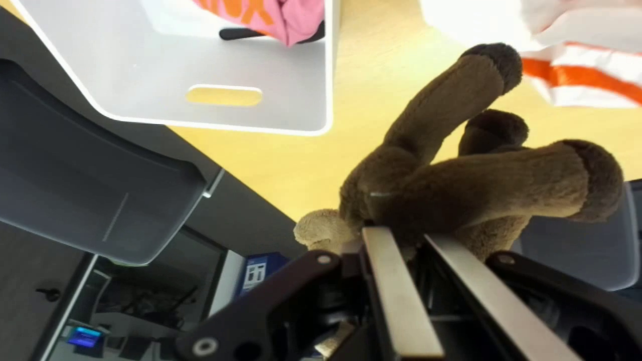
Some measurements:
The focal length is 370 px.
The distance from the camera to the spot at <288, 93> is 0.472 meters.
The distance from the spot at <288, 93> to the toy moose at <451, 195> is 0.378 meters.
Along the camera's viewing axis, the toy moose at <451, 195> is 0.124 meters out.
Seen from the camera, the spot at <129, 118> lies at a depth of 0.462 meters.
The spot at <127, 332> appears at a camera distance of 4.649 meters.
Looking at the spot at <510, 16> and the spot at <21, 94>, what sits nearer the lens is the spot at <510, 16>.
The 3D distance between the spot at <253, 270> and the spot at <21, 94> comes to 3.883 meters.
